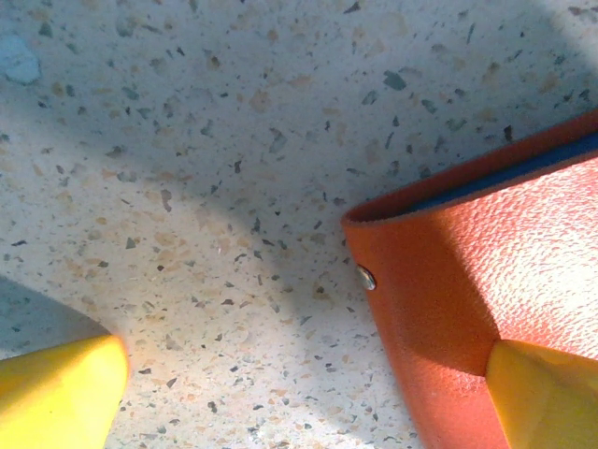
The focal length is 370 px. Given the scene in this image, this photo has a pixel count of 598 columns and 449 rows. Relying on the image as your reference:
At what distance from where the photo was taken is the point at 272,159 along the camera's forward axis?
79 millimetres

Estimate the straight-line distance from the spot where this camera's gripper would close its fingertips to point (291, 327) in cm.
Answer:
0.8

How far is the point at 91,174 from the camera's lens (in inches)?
3.01

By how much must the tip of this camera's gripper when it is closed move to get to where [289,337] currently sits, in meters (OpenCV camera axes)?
(-0.004, -0.004, 0.003)

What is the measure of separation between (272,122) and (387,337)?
0.188ft

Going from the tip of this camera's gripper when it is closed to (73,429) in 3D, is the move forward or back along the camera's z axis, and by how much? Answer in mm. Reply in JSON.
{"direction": "back", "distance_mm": 20}

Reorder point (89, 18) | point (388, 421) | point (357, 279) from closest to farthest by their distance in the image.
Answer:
point (89, 18)
point (357, 279)
point (388, 421)

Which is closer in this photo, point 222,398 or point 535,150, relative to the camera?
point 535,150

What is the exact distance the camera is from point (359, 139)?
3.10 inches

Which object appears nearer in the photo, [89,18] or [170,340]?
[89,18]

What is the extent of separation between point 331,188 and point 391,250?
0.019 m

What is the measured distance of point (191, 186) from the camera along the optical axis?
79mm

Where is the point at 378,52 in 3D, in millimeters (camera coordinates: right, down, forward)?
(16, -34, 72)

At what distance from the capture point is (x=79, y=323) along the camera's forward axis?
3.52 inches

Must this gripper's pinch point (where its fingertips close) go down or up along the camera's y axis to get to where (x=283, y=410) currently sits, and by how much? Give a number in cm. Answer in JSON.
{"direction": "down", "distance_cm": 2.0}

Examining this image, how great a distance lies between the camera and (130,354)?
0.094 metres

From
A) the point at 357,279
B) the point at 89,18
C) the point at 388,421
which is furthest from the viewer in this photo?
the point at 388,421

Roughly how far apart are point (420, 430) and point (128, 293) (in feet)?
0.305

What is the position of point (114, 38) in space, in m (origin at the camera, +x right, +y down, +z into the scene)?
(-0.035, -0.035, 0.068)

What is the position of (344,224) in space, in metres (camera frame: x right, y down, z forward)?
(0.010, 0.000, 0.081)

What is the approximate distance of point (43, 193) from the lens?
0.077 metres

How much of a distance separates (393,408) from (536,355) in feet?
0.154

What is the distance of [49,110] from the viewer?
0.233 feet

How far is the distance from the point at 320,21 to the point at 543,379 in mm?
85

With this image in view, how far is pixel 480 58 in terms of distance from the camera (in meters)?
0.075

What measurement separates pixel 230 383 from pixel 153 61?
82mm
